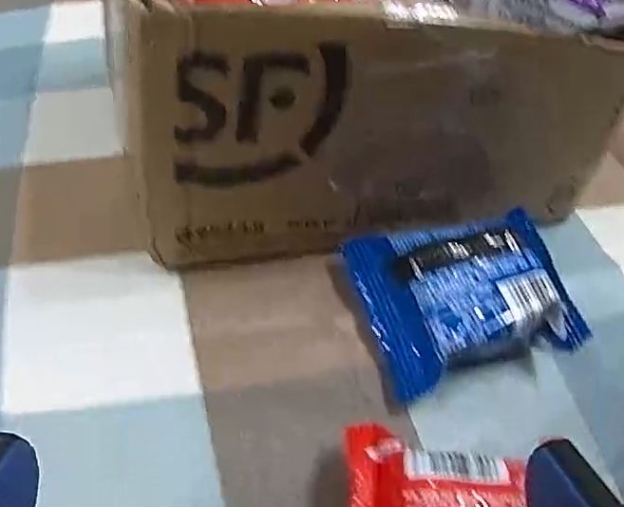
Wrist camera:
- the point at [425, 23]-the cardboard box near [372, 123] closer to camera: the point at [425, 23]
- closer: the blue snack pack near [463, 299] or the point at [7, 54]: the blue snack pack near [463, 299]
- the point at [524, 392] z-depth: 24.5 cm
- range the blue snack pack near [463, 299] to the point at [7, 54]: 37.5 cm
- the point at [556, 362] depth (from camera): 25.9 cm
- the point at [582, 384] range from camera: 25.2 cm
- the point at [620, 414] depth estimate: 24.3 cm
